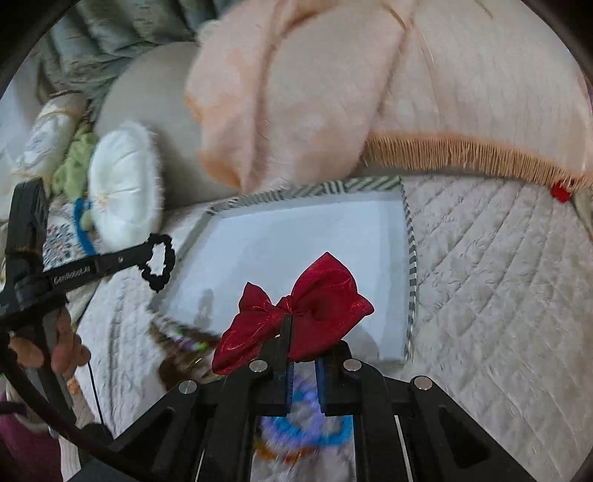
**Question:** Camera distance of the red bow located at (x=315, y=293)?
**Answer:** About 5.0 inches.

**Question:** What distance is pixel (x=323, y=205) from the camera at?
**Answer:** Maybe 12.9 inches.

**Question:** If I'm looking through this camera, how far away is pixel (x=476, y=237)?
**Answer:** That's 8.2 inches.

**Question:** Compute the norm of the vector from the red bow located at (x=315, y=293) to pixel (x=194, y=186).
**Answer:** Approximately 21.4 inches.

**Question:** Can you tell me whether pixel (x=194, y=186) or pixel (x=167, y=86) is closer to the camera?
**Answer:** Pretty sure it's pixel (x=167, y=86).

